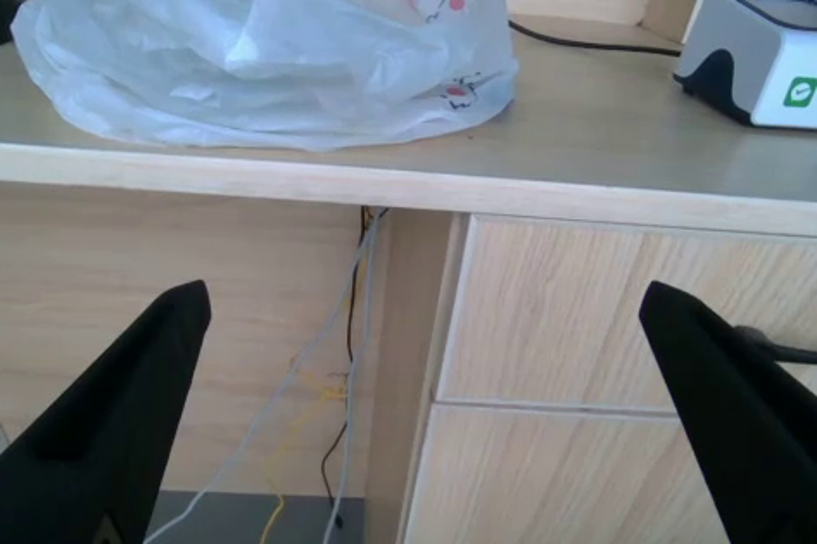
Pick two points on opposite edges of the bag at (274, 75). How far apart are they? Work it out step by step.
Real size ≈ 25.2 cm
Edges: (30, 75), (513, 75)
Size in pixels = 513 - 30 = 483 px
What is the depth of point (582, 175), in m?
0.284
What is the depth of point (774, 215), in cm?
28.0
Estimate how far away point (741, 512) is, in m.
0.093
